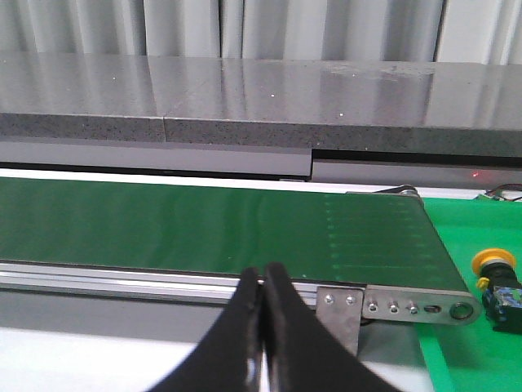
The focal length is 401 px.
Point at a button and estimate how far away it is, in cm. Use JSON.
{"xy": [497, 280], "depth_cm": 36.2}
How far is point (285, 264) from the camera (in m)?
0.32
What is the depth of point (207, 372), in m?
0.07
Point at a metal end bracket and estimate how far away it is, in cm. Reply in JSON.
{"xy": [408, 305], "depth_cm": 29.0}
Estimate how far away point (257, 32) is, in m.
1.16
